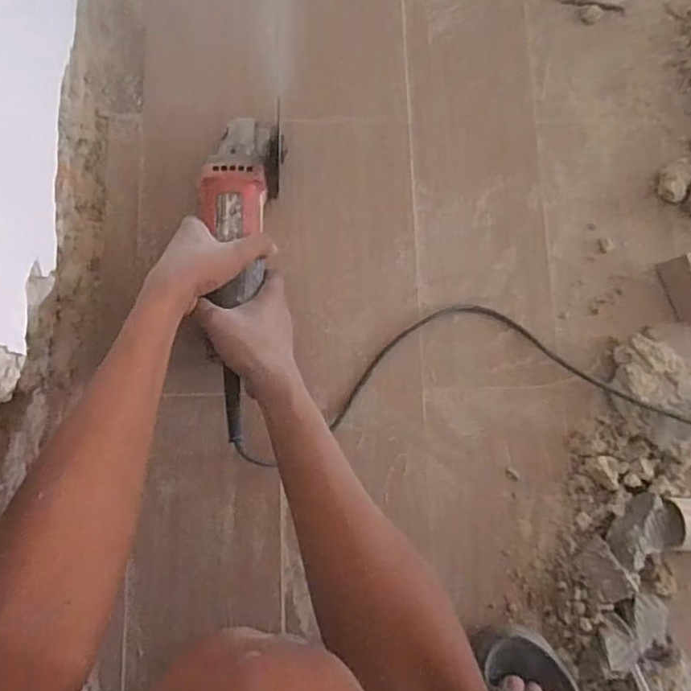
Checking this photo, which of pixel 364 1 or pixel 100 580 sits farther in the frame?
pixel 364 1

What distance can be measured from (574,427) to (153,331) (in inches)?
17.09

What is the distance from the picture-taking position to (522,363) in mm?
611

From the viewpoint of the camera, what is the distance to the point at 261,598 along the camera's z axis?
0.551 metres

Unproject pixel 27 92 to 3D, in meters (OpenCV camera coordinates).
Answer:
(-0.232, -0.185, 0.387)

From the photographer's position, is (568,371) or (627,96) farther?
(627,96)

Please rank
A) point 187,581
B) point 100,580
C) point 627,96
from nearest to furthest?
point 100,580, point 187,581, point 627,96

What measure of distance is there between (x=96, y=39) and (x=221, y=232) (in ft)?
0.946

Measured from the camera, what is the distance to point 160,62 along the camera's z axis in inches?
23.64

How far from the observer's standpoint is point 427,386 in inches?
23.65

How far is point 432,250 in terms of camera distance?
24.38 inches

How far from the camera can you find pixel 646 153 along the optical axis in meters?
0.658

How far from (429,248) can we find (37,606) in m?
0.480

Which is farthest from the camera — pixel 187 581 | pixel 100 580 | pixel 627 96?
pixel 627 96

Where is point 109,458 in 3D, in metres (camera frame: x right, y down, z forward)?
(-0.144, 0.069, 0.341)

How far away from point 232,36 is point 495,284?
16.00 inches

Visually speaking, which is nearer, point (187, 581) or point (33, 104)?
point (33, 104)

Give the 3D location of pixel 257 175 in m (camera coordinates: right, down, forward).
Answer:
(-0.085, -0.163, 0.529)

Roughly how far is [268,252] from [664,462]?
44.5 centimetres

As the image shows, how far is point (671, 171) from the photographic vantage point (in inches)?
25.51

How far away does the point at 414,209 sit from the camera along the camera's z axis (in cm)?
61.9

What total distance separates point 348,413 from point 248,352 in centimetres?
16.4

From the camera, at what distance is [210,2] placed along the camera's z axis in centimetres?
61.7
